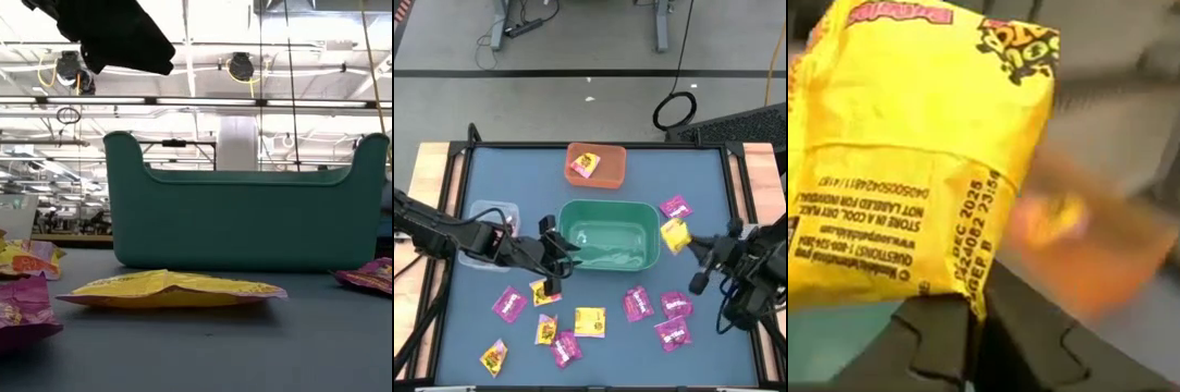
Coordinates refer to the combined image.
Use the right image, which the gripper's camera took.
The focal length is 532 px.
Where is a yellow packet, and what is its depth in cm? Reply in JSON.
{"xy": [887, 147], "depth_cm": 9.3}
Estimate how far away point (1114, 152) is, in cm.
256.4
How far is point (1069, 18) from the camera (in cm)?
441.3
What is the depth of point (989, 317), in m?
0.083
